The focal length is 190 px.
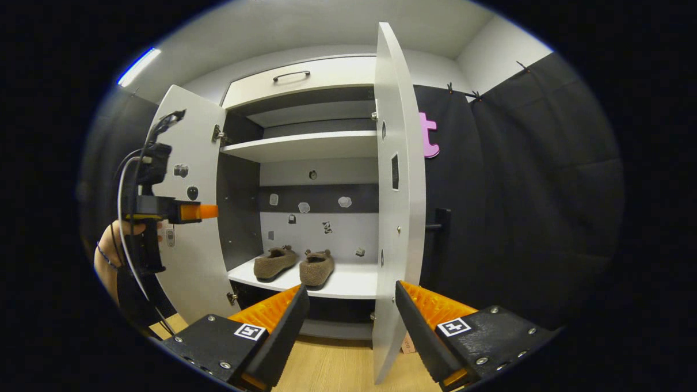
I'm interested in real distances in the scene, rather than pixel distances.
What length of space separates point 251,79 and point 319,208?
0.689 metres

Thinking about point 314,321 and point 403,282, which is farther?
point 314,321

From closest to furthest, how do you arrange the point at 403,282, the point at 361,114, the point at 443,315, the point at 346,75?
the point at 443,315, the point at 403,282, the point at 346,75, the point at 361,114

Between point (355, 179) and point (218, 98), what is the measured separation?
1704 mm

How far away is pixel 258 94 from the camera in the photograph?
48.7 cm

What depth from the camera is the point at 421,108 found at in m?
0.826

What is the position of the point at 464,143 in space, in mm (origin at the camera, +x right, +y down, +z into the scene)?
(612, -315, 789)

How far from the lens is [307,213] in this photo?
777 millimetres

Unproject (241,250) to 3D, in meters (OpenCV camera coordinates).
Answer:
(-0.431, 0.248, 0.615)

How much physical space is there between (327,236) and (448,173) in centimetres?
66.1

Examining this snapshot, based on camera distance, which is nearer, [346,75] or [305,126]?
[346,75]

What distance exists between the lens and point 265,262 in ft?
1.736

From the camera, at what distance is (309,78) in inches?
18.56

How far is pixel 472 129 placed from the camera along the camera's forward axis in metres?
0.786

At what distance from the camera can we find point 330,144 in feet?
1.828

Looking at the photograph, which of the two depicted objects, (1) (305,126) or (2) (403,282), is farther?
(1) (305,126)

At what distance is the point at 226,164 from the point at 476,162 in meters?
1.142

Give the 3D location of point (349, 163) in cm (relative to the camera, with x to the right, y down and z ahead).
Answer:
(0.3, -16.0, 77.2)

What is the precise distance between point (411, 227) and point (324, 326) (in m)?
0.609

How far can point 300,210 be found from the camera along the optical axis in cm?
77.9

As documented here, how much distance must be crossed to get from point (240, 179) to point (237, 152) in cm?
13.1

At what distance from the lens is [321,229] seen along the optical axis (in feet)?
2.534

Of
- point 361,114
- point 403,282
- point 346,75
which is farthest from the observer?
point 361,114
